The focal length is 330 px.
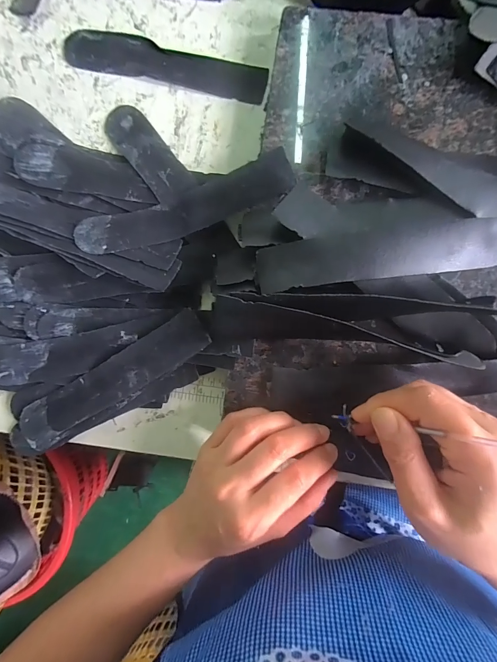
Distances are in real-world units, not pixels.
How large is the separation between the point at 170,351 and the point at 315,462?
0.458ft

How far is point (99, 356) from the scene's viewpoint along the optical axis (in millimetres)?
279

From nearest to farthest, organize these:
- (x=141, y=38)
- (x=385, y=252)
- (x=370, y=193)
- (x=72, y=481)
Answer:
1. (x=385, y=252)
2. (x=370, y=193)
3. (x=141, y=38)
4. (x=72, y=481)

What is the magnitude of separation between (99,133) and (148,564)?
36.7 cm

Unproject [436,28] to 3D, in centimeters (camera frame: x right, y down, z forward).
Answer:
(14.6, -23.4, 25.3)

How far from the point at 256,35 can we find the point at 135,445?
14.84 inches

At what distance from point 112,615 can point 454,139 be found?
0.447 m

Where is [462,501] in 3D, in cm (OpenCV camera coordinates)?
(11.9, 9.5, 18.1)

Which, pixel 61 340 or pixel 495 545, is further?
pixel 61 340

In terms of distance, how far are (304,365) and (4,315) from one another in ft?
0.853

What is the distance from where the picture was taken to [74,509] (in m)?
0.826

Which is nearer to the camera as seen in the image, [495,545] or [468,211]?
[495,545]

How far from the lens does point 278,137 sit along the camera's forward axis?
26.2cm

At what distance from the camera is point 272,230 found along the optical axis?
0.252 metres

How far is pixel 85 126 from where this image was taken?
0.293 m

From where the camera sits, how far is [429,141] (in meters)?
0.255

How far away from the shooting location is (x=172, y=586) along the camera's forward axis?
0.252 m

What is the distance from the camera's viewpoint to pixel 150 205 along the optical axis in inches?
11.06

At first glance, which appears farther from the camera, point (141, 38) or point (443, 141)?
point (141, 38)

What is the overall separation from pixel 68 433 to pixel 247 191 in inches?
10.12

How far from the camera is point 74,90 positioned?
29.4 cm

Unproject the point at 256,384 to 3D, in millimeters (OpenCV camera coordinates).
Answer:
(6, 44, 265)

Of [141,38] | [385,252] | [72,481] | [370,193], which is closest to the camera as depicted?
[385,252]
